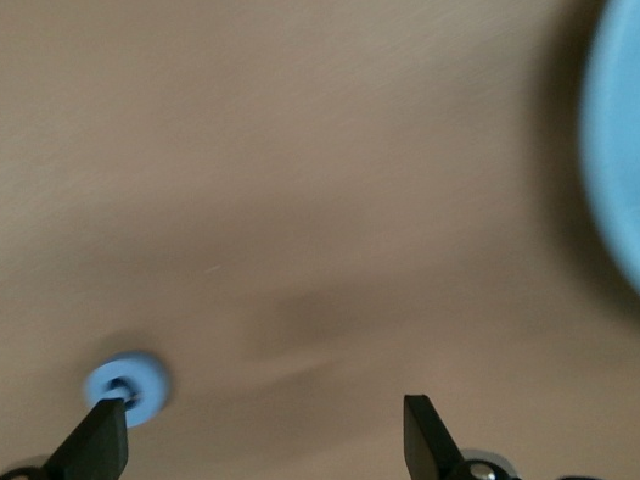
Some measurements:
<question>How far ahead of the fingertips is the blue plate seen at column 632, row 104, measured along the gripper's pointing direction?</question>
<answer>About 2 cm.</answer>
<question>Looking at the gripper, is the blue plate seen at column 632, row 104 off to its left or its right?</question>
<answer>Right.</answer>
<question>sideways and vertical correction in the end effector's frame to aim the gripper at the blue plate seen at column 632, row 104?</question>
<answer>Right by 14 cm / up by 11 cm.</answer>
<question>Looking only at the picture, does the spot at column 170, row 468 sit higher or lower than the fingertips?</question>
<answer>Lower.</answer>
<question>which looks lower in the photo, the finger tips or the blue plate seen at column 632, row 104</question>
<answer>The finger tips.</answer>
